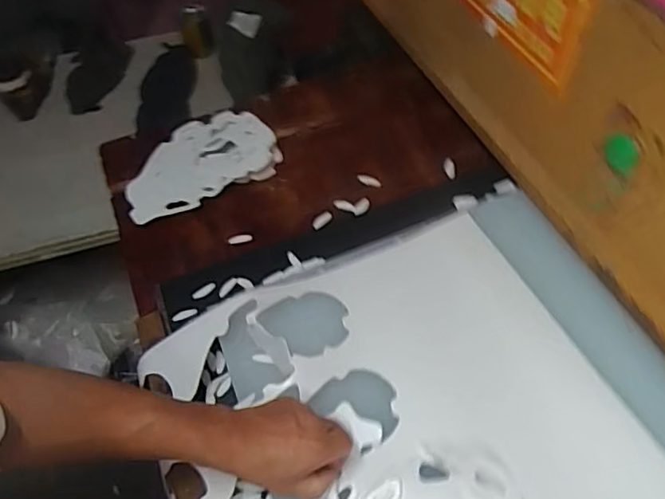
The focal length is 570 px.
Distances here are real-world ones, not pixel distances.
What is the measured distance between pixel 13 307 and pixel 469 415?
112.8 centimetres

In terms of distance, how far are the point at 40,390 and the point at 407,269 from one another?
17.06 inches

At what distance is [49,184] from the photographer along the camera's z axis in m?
1.142

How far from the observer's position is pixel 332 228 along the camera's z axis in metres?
0.835

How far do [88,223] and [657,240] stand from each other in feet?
2.970

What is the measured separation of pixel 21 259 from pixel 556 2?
3.109 ft

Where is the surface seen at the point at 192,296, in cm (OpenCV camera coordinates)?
(-18.9, 6.3, 76.9)

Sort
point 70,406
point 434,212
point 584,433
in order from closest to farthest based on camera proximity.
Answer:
point 70,406 < point 584,433 < point 434,212

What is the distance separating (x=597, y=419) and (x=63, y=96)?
1196 millimetres

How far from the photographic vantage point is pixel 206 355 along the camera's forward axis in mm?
684

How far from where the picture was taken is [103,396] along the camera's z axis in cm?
48.5

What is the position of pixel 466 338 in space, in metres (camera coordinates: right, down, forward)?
(0.157, 0.104, 0.669)

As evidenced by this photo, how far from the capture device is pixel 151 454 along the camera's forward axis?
49.9 centimetres

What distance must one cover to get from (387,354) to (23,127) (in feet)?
3.300

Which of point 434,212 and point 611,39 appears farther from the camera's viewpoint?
point 434,212

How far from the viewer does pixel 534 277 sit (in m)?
0.723

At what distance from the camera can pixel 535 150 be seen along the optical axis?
70.8 centimetres

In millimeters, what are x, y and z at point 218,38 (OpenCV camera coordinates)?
(-251, -462, 1249)

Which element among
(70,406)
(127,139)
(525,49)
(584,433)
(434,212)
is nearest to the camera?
(70,406)

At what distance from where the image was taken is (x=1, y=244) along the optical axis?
1059mm

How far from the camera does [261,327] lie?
66.5cm

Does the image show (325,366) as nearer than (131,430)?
No

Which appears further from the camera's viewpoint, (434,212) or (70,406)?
(434,212)
